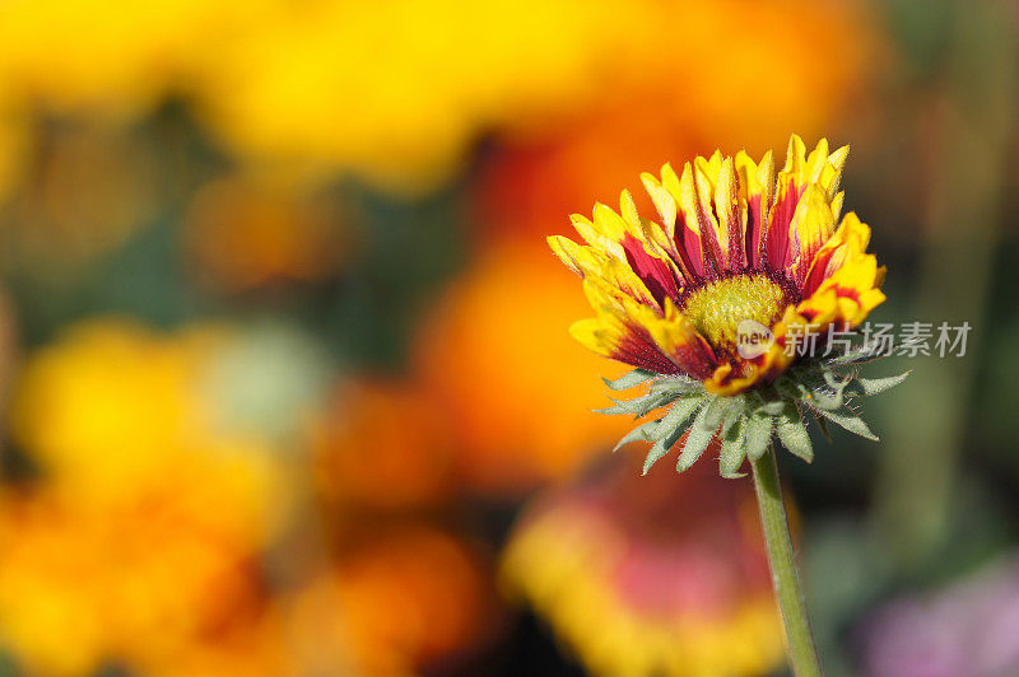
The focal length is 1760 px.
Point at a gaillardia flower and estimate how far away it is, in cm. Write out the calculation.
Location: (730, 300)
Opposite edges: (722, 471), (745, 153)
Apparent size = √((745 - 722)² + (471 - 153)²) = 319 px
Physical size ≈ 4.4 cm
Depth = focal length × physical size / apparent size = 1760 × 4.4 / 319 = 24.3 cm
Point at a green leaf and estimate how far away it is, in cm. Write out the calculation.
Location: (640, 404)
Opposite edges: (595, 412), (678, 396)
Apparent size = √((678 - 595)² + (412 - 396)²) = 85 px
Physical size ≈ 1.2 cm
Depth = focal length × physical size / apparent size = 1760 × 1.2 / 85 = 24.8 cm
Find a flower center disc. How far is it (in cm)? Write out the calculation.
Location: (734, 307)
Opposite edges: (688, 318), (785, 292)
Apparent size = √((785 - 688)² + (318 - 292)²) = 100 px
Physical size ≈ 1.5 cm
Depth = focal length × physical size / apparent size = 1760 × 1.5 / 100 = 26.4 cm
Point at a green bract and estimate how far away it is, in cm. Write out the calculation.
Location: (749, 410)
Opposite edges: (601, 412), (904, 379)
Apparent size = √((904 - 601)² + (412 - 379)²) = 305 px
Physical size ≈ 4.2 cm
Depth = focal length × physical size / apparent size = 1760 × 4.2 / 305 = 24.2 cm
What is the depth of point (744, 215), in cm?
25.5
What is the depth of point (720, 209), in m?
0.253
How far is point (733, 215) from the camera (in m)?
0.255
